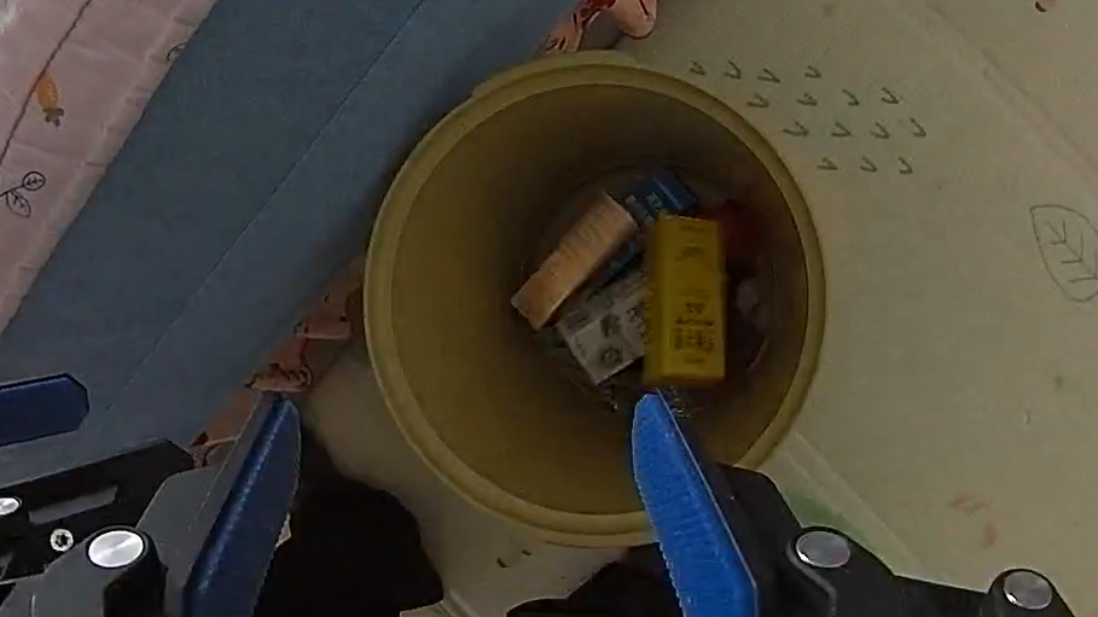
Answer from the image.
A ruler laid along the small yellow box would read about 12.8 cm.
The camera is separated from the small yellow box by 54.5 cm.
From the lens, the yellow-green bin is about 53.1 cm away.
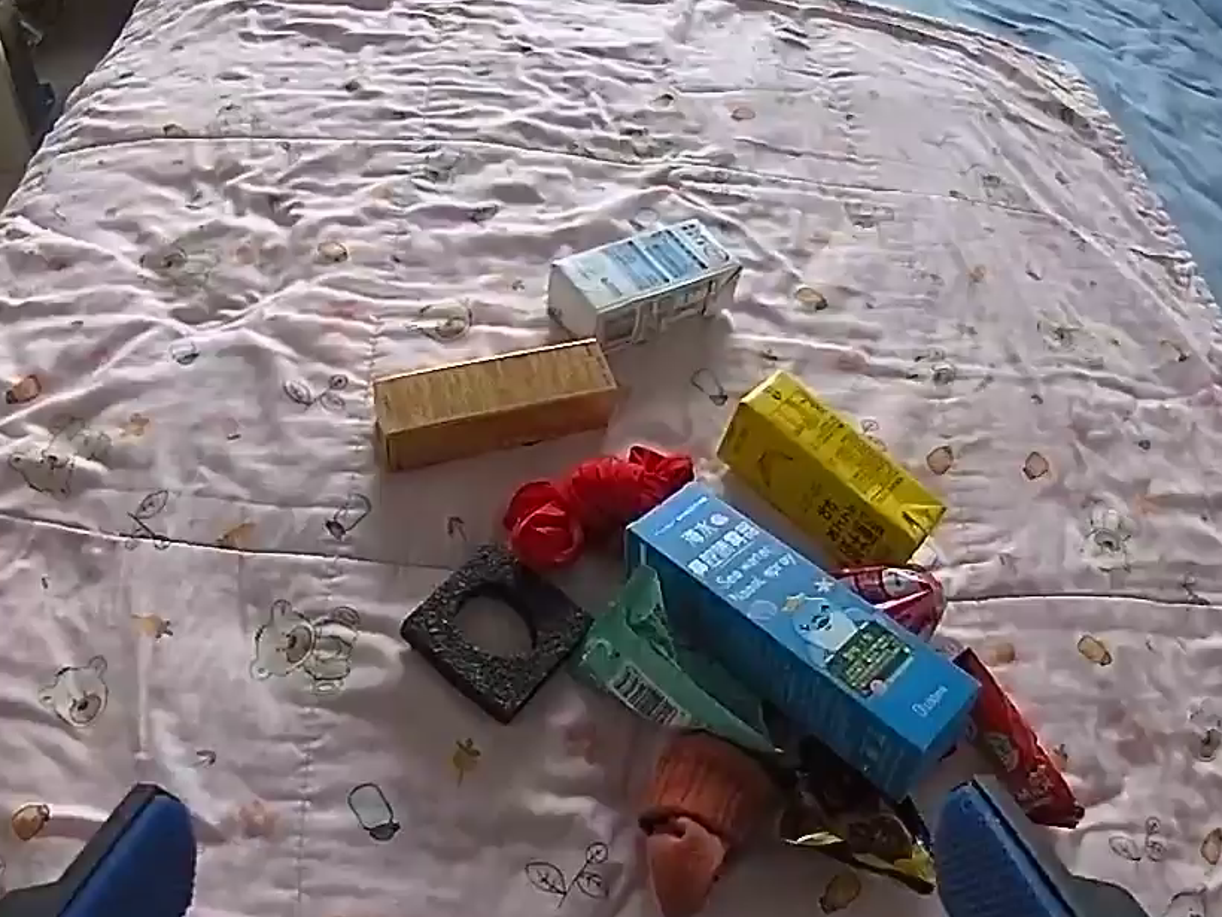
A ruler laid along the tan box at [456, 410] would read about 12.8 cm.
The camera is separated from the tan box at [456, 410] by 46.6 cm.
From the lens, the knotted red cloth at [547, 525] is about 44.7 cm away.
